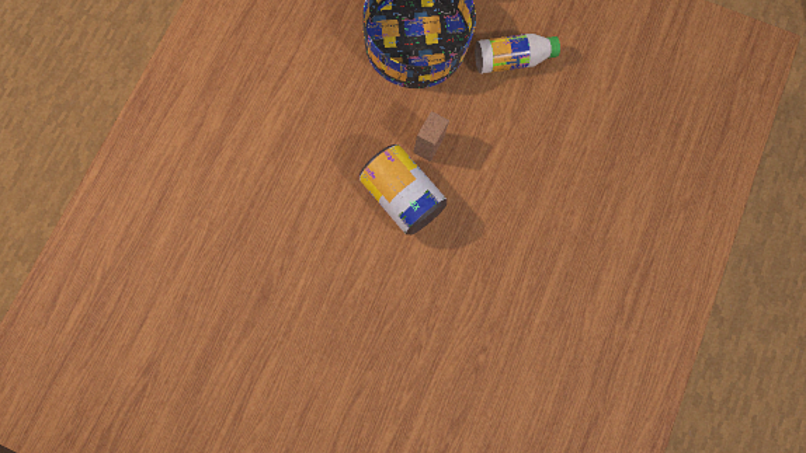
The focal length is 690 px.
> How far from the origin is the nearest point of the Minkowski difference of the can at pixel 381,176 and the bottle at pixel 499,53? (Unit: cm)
17.4
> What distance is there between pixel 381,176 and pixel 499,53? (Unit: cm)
26.0
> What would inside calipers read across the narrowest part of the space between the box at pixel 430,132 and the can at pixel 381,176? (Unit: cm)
2.0
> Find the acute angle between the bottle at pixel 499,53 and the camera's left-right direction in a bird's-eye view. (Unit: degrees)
9
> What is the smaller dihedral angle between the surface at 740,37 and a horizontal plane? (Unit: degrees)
0
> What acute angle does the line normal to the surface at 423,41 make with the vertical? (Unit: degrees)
0
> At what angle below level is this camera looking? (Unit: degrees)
75
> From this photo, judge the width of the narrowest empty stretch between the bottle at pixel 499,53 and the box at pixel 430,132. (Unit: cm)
11.1
